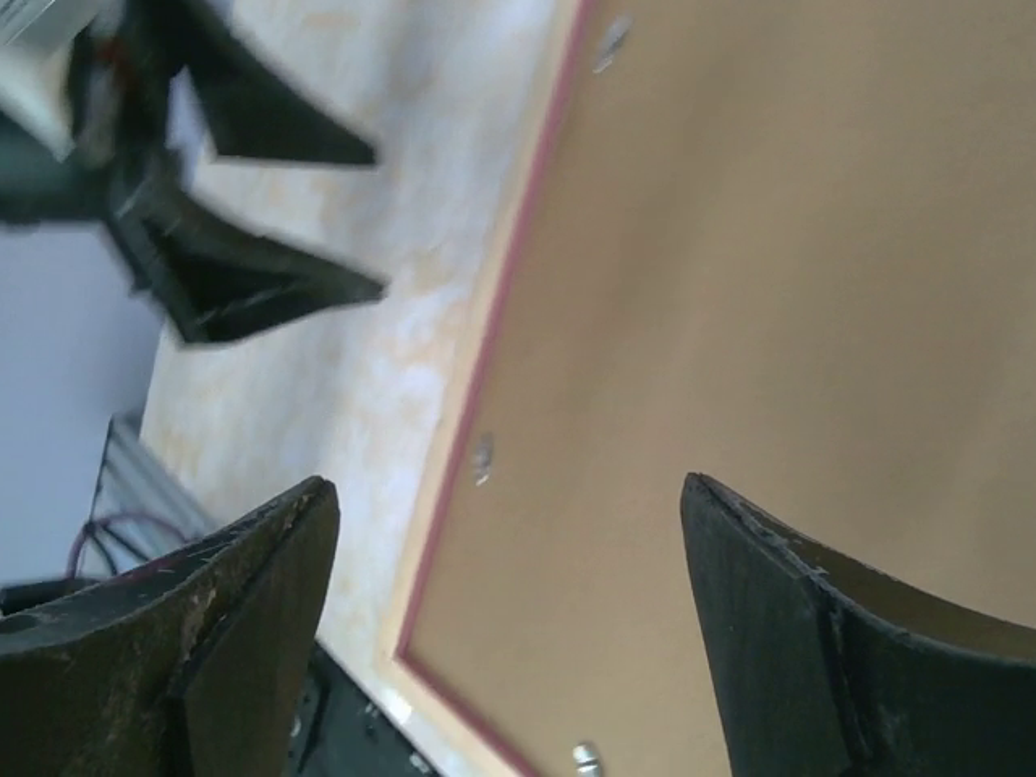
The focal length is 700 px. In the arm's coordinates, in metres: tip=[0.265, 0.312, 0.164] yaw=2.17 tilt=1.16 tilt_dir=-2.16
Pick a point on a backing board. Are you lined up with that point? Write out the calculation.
Backing board: pixel (845, 275)
Spot straight below the gripper: (771, 493)
Gap right in the image ≈ 0.032 m
Gap up in the image ≈ 0.076 m
Image right, in the arm's axes = (cos(yaw), sin(yaw)) = (cos(2.17), sin(2.17)) = (-0.564, 0.826)
Image up, in the arm's axes = (-sin(yaw), cos(yaw)) = (-0.826, -0.564)
Move = gap right × image right + gap up × image up = 0.032 × (-0.564, 0.826) + 0.076 × (-0.826, -0.564) = (-0.081, -0.016) m
Target = tip + move = (0.265, 0.312) + (-0.081, -0.016) = (0.184, 0.296) m
Distance to move = √((-0.081)² + (-0.016)²) = 0.083 m
Lined up (within 0.02 m)? 0.083 ≥ 0.02, so no
